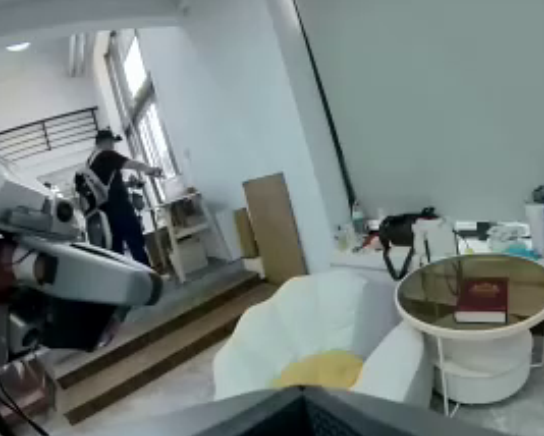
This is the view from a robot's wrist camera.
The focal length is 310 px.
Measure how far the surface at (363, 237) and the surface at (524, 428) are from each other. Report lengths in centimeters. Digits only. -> 148.8
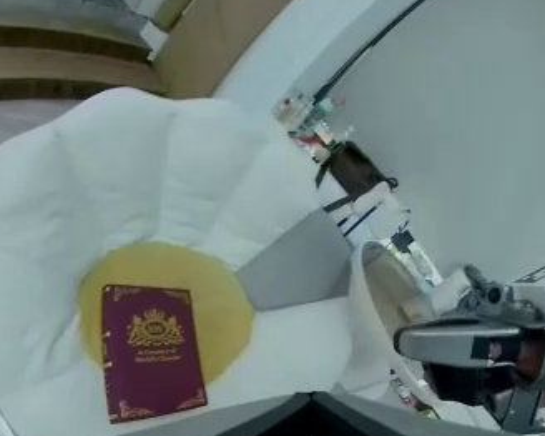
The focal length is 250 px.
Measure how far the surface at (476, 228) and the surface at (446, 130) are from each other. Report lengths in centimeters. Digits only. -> 51.3
